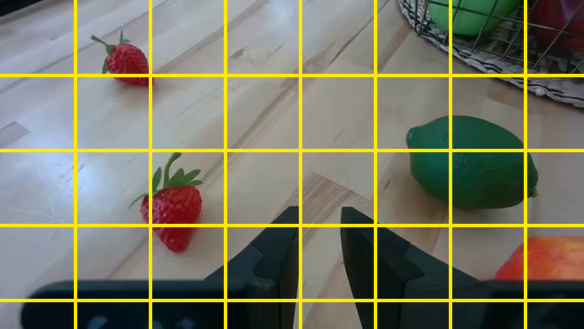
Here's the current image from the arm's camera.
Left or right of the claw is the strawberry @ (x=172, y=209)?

left

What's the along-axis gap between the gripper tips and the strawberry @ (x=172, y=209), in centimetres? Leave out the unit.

4.0

